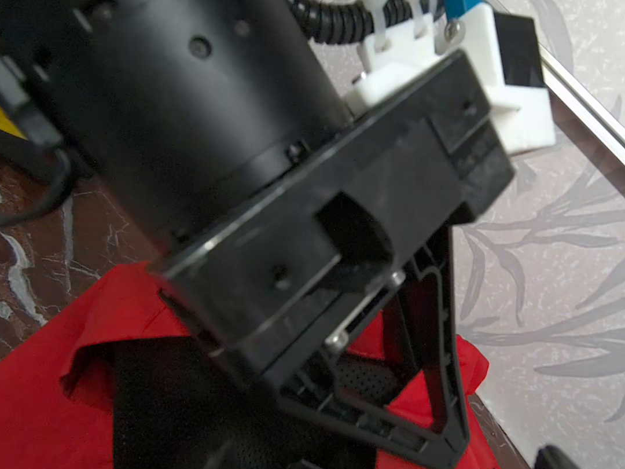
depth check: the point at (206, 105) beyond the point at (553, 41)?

no

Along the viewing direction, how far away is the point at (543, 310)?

56 centimetres

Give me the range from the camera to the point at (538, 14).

53 centimetres

